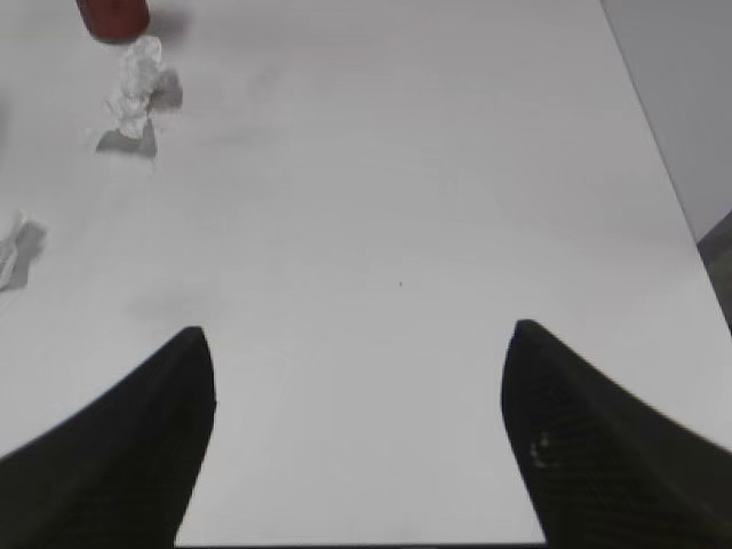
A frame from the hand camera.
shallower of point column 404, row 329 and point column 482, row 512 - Point column 482, row 512
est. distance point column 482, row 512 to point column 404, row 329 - 11.3 centimeters
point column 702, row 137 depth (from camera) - 41.2 centimeters
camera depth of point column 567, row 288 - 38.3 centimeters
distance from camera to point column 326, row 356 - 34.6 centimeters
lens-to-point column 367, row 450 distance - 31.7 centimeters
